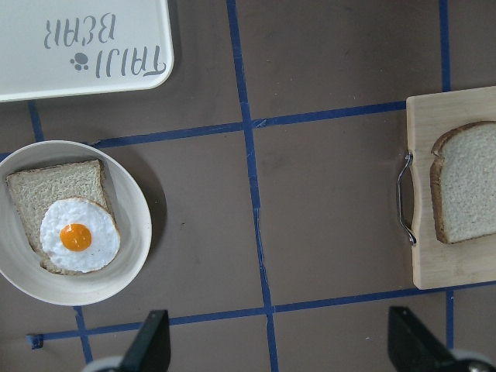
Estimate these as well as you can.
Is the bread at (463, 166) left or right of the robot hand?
Going by the photo, right.

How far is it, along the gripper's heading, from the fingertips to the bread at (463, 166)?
About 25.9 centimeters.

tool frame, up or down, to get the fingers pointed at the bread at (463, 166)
Go up.

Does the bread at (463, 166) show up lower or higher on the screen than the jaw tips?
The bread at (463, 166) is higher in the picture.

